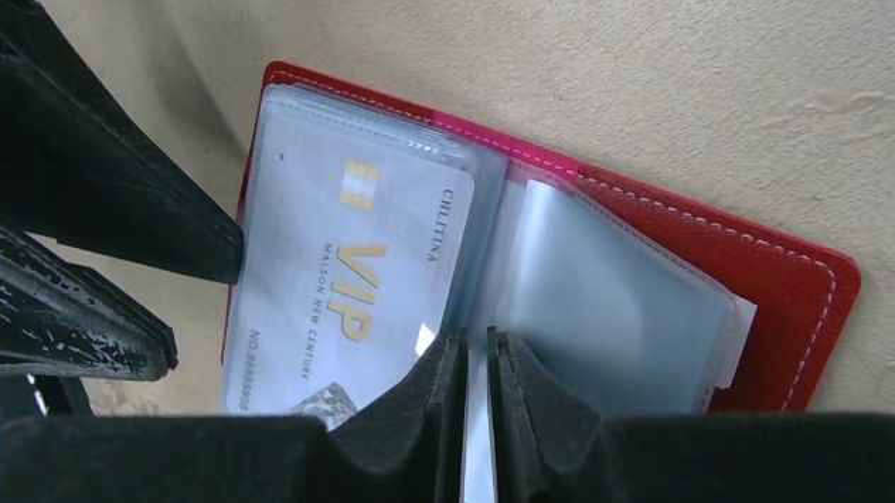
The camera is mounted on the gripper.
The side of the gripper that the pale printed credit card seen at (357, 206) is on is the left.
Looking down the gripper's axis, the fingertips are behind the pale printed credit card by 24 millimetres.
